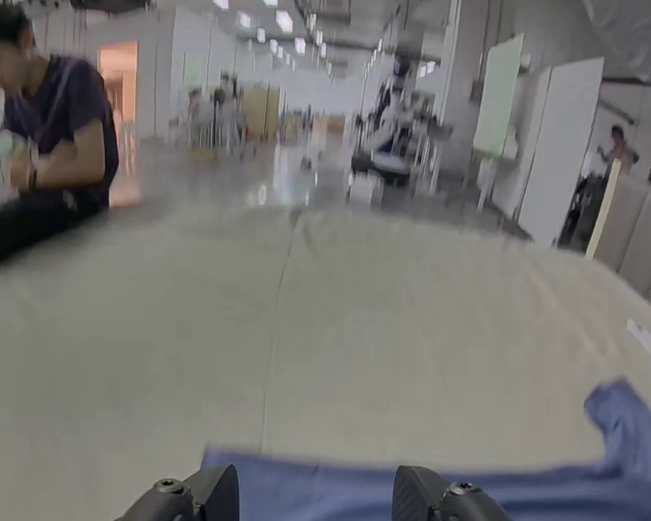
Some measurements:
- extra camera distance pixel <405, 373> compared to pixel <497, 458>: 11.1 centimeters
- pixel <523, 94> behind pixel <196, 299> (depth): 283.8 centimeters
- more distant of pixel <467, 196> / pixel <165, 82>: pixel <165, 82>
